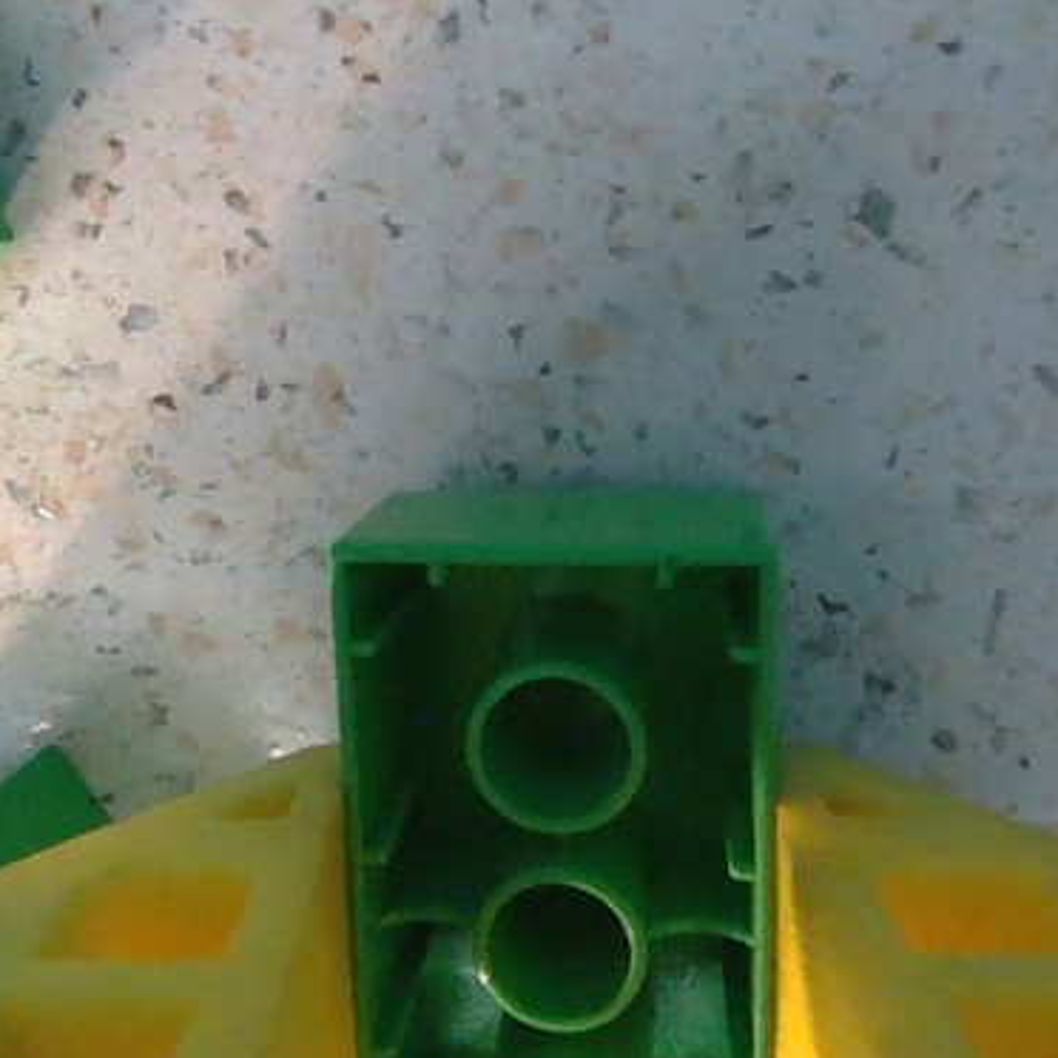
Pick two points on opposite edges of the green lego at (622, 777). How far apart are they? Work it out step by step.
Actual size ≈ 3.1 cm
Endpoints: (345, 777), (772, 777)
Apparent size = 772 − 345 = 427 px
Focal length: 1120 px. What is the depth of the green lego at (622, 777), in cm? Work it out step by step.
Depth = focal length × actual size / apparent size = 1120 × 3.1 / 427 = 8.1 cm
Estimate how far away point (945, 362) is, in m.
0.095
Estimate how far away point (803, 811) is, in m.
0.079
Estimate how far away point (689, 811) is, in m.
0.095
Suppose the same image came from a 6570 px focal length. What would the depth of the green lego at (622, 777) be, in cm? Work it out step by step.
Depth = focal length × actual size / apparent size = 6570 × 3.1 / 427 = 47.7 cm
